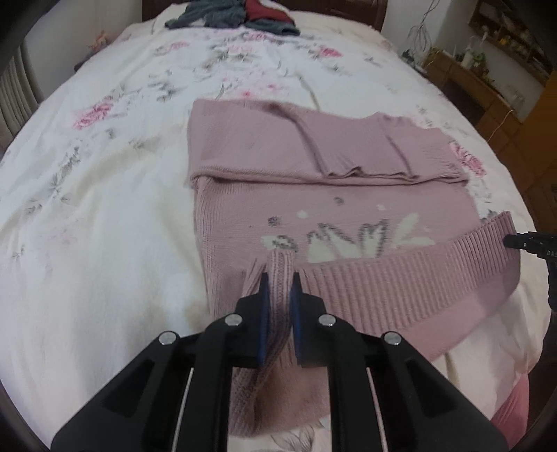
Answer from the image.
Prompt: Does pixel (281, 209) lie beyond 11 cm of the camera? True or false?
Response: True.

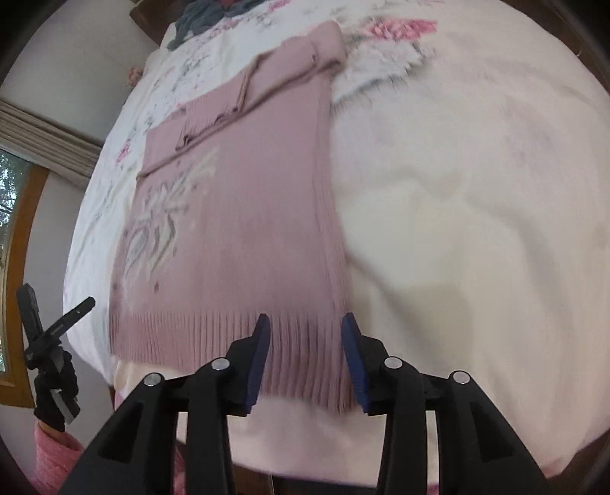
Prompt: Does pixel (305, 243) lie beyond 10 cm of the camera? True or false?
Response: True.

